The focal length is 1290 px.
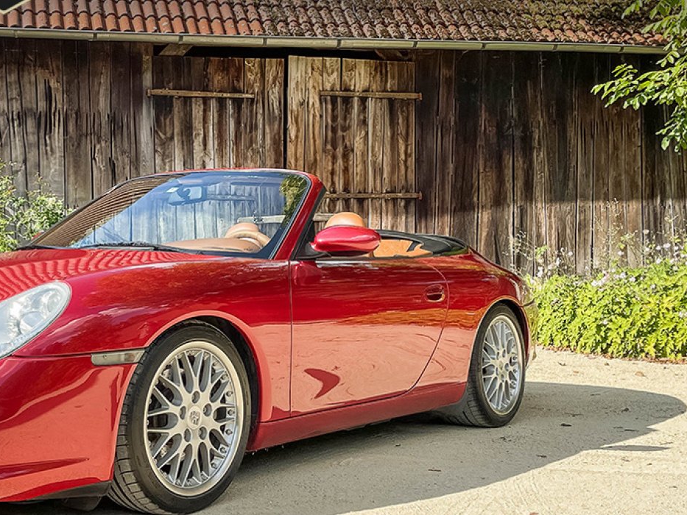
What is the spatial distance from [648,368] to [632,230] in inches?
166

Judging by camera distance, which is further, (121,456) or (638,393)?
(638,393)

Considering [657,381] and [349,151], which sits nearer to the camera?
[657,381]

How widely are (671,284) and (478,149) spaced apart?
329 centimetres

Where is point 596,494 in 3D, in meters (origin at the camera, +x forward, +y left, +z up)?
(4.69, -0.90, -0.85)

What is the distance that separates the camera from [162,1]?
11128mm

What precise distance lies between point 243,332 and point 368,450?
52.0 inches

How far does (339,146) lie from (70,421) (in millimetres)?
8245

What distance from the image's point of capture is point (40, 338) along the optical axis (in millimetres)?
3757

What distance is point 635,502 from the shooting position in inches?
180

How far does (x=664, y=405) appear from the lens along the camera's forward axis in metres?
7.20

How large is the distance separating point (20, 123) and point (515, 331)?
236 inches

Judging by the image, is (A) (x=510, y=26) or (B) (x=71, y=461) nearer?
(B) (x=71, y=461)

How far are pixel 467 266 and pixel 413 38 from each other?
5380 mm

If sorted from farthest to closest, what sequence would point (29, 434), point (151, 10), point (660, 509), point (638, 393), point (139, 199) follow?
point (151, 10), point (638, 393), point (139, 199), point (660, 509), point (29, 434)

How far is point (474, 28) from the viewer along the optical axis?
11475 mm

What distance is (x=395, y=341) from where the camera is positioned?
17.4 ft

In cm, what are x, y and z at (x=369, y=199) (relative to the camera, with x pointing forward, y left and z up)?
(1198, -24, 54)

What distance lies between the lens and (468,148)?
12315 mm

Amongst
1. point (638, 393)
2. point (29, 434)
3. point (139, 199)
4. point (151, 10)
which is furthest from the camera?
point (151, 10)

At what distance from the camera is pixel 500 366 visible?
628 centimetres

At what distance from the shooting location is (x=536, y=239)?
12638 mm

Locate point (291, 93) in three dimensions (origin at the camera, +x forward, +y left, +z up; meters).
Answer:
(11.68, 0.47, 1.49)
